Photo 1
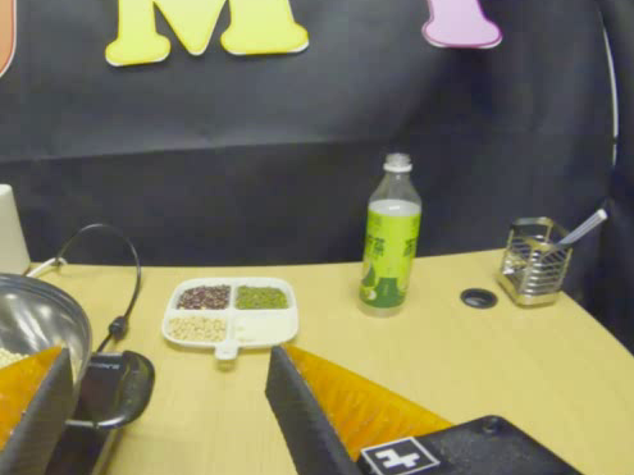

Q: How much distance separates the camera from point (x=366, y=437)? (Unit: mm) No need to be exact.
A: ~100 millimetres.
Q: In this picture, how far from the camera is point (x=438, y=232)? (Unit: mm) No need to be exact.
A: ~822 millimetres.
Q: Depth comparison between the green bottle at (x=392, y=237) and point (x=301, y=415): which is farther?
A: The green bottle at (x=392, y=237).
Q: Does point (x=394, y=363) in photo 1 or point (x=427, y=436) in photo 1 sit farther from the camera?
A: Point (x=394, y=363) in photo 1.
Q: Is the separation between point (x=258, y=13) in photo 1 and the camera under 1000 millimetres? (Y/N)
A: Y.
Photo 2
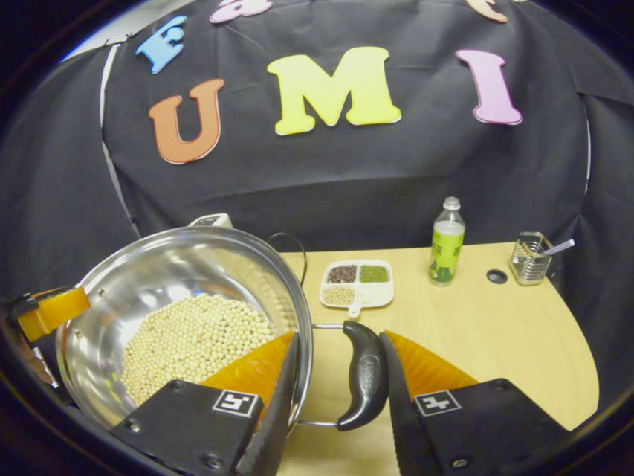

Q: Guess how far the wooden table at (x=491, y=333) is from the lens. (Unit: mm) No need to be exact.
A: ~321 millimetres.
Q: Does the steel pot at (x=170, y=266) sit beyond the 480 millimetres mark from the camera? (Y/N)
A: N.
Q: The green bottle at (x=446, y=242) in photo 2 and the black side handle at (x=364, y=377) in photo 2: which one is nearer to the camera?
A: The black side handle.
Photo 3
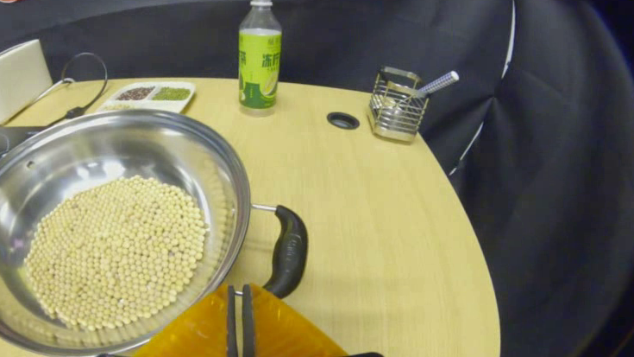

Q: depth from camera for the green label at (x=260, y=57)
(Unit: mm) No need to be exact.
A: ~363 millimetres.
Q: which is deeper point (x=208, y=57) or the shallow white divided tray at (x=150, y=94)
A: Point (x=208, y=57).
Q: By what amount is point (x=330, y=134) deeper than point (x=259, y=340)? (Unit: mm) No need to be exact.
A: ~337 millimetres.
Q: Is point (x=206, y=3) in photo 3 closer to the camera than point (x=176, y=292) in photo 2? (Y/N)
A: N.
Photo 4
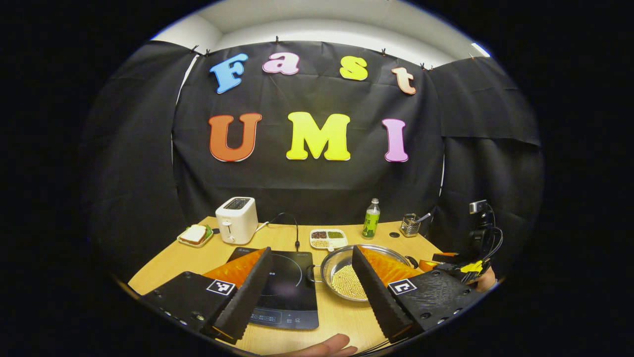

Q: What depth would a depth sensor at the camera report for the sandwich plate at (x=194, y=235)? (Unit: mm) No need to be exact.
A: ~451 millimetres.
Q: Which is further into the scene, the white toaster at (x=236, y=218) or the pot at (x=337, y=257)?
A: The white toaster.
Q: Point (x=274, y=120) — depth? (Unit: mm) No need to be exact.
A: ~760 millimetres.
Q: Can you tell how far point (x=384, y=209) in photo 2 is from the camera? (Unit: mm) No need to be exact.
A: ~698 millimetres.
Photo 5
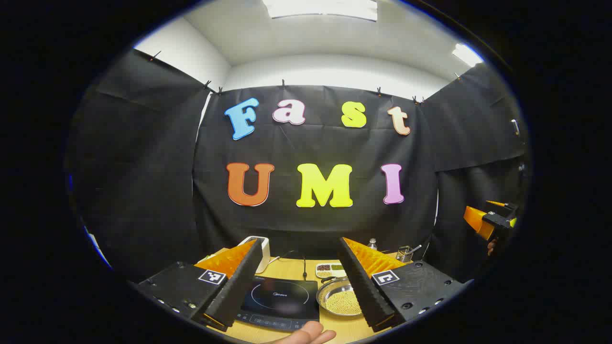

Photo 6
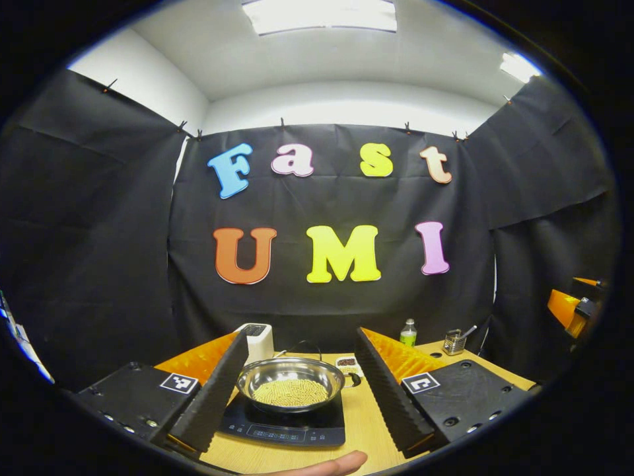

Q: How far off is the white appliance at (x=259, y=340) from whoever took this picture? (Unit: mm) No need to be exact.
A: ~572 millimetres.
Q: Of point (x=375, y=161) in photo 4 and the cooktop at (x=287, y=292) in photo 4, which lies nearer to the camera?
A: The cooktop at (x=287, y=292) in photo 4.
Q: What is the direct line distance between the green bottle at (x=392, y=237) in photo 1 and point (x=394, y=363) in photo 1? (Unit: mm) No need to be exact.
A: ~160 millimetres.
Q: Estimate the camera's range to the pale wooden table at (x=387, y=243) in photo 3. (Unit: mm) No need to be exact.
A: ~277 millimetres.
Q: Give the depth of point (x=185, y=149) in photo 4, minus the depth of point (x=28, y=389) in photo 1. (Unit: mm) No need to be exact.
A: 556 millimetres.
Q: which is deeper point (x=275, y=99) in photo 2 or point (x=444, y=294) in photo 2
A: Point (x=275, y=99) in photo 2.
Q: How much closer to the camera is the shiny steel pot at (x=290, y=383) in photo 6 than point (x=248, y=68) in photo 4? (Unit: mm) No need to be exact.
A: 227 millimetres.
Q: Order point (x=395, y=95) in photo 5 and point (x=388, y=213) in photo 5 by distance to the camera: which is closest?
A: Point (x=388, y=213) in photo 5.
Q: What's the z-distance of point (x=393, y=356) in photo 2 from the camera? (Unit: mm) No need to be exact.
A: ~103 millimetres.
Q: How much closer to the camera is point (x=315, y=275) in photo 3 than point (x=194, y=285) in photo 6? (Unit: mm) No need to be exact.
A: 613 millimetres.
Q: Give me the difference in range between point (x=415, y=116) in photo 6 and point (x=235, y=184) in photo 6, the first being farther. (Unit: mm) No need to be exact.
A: ~309 millimetres.
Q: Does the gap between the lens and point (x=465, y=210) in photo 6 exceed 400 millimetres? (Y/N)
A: Y.
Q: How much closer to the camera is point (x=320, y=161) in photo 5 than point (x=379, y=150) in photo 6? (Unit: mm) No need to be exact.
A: 141 millimetres.
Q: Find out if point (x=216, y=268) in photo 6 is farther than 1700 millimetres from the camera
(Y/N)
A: N.
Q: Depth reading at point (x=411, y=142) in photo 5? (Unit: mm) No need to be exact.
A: ~895 millimetres.
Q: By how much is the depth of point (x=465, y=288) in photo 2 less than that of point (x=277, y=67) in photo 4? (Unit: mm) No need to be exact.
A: 256 millimetres.
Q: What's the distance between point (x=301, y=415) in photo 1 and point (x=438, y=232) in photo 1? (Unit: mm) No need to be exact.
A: ~754 millimetres.
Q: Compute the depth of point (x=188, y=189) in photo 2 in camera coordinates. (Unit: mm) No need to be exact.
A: ~709 millimetres.
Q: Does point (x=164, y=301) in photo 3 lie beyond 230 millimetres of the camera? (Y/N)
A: N.
